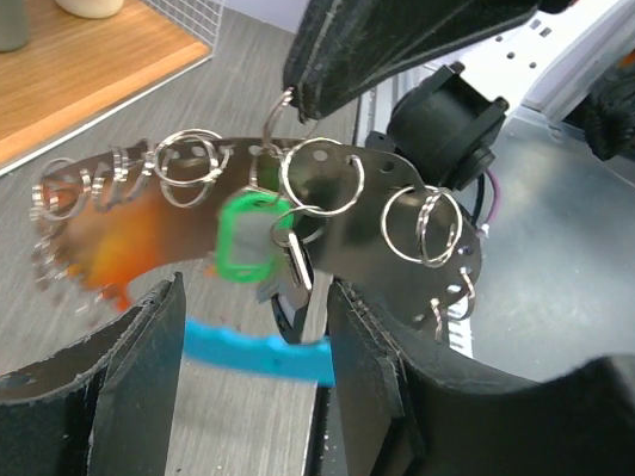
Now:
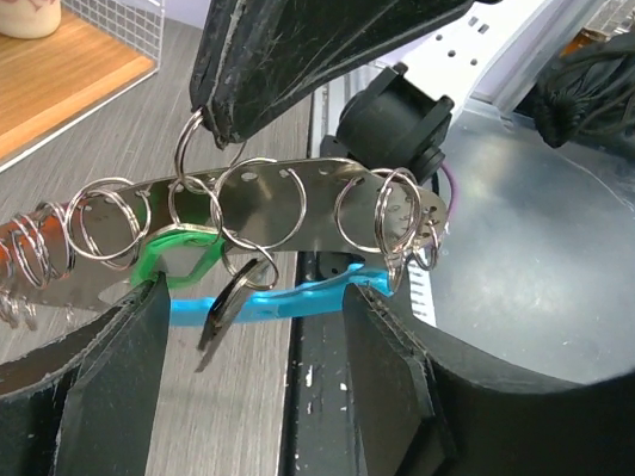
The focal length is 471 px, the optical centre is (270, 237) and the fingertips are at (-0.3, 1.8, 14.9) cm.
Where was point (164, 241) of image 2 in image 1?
[238, 201]
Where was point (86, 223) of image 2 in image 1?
[169, 170]
